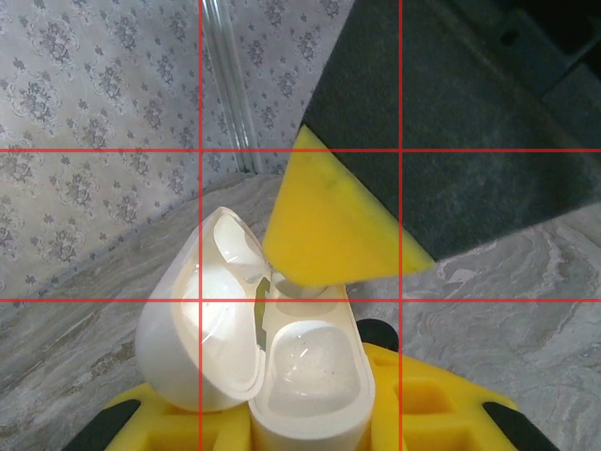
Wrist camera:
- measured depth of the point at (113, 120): 0.59 meters
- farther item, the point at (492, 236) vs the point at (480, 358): The point at (480, 358)
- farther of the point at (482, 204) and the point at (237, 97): The point at (237, 97)
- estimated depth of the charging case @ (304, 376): 0.06 meters
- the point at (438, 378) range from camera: 0.07 meters
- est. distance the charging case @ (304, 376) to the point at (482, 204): 0.04 meters
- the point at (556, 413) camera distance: 0.27 meters
